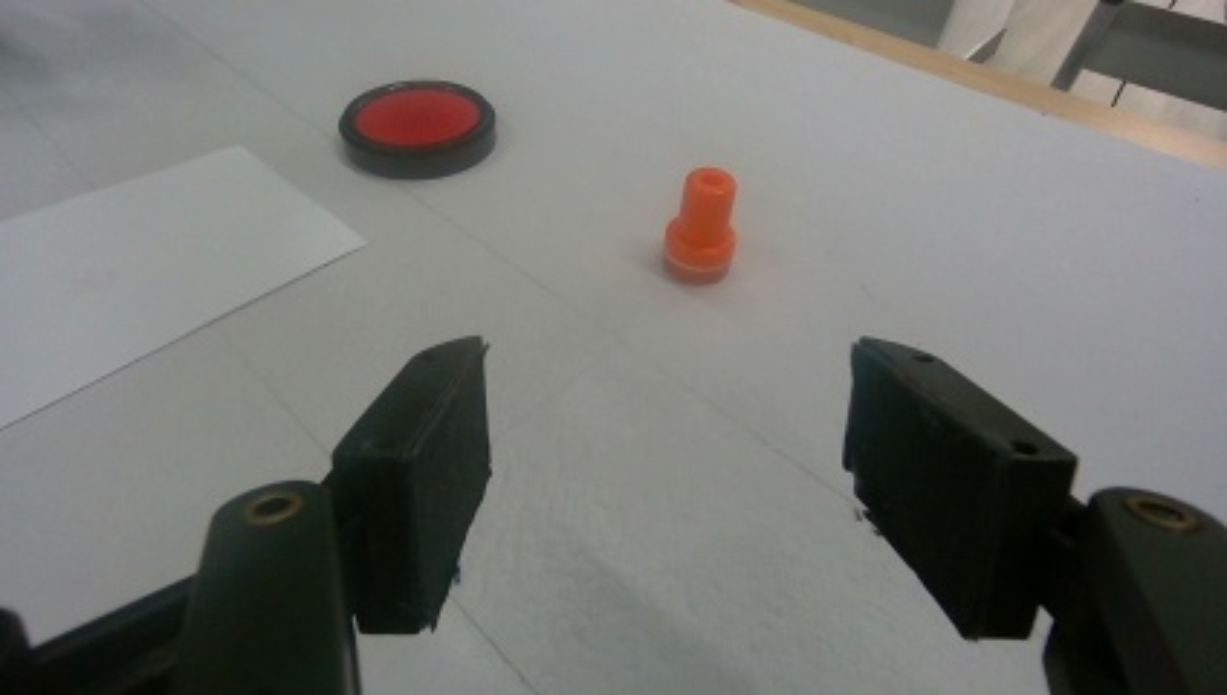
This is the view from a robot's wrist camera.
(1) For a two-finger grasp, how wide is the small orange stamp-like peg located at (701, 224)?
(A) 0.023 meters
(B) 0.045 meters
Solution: A
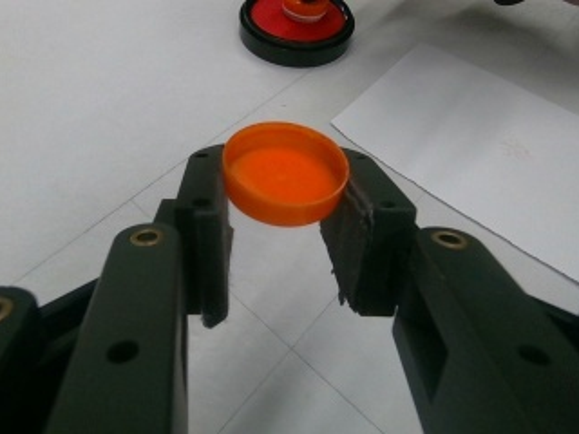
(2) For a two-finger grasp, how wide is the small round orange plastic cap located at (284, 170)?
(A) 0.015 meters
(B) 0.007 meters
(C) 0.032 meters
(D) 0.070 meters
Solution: C
